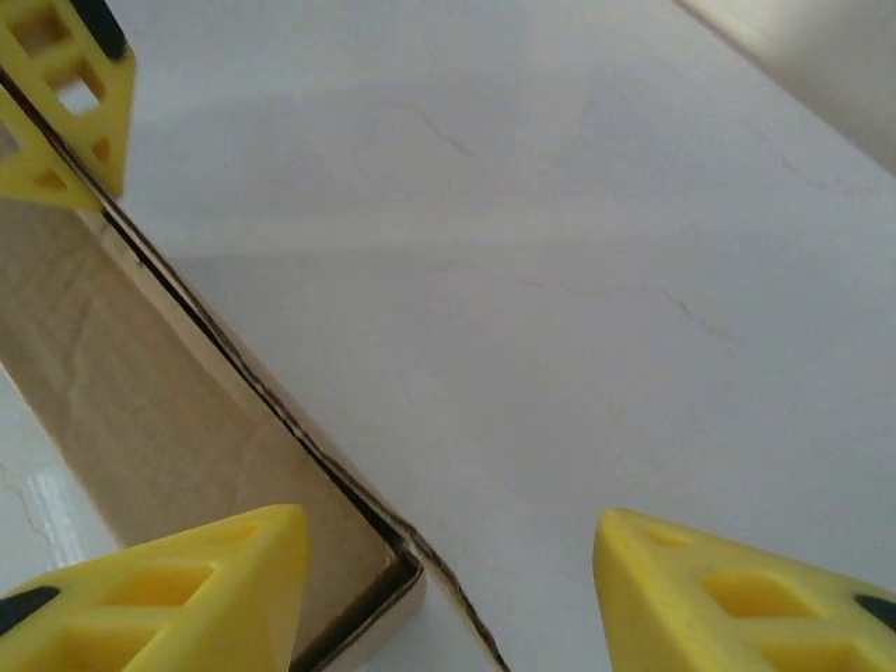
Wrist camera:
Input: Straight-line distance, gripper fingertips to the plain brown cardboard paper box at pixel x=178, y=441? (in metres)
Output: 0.091 metres.
